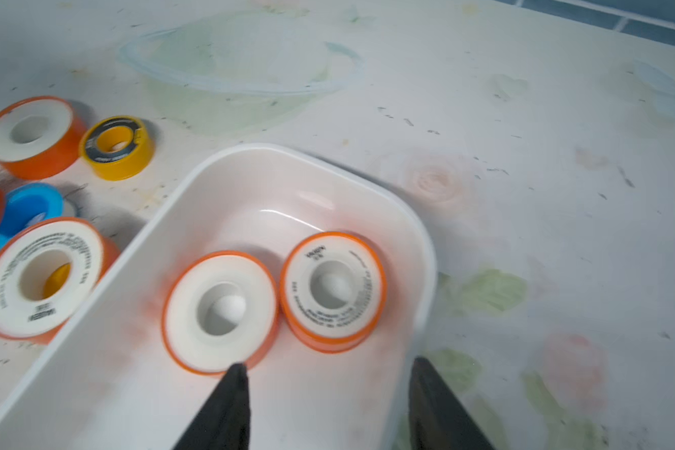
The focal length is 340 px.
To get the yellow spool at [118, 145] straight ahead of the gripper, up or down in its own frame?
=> down
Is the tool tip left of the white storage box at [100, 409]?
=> no
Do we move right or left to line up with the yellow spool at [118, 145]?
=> left
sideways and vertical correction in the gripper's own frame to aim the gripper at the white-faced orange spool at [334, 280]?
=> right 0.8cm, down 8.1cm
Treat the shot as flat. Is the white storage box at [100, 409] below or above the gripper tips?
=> below
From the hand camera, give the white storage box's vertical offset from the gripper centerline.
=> down 12.0cm
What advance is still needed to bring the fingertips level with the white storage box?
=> 6.3cm
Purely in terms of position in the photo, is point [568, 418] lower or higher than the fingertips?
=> lower
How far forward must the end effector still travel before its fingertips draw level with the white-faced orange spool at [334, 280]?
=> 12.5cm
